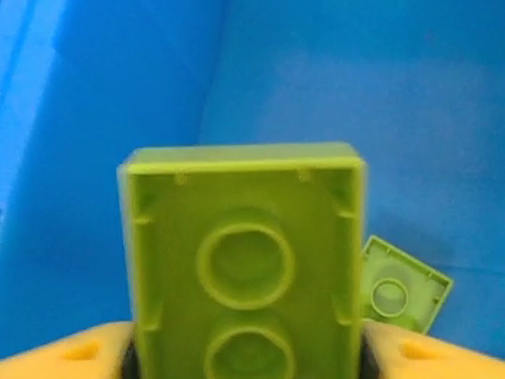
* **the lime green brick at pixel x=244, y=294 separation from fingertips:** 18 mm.
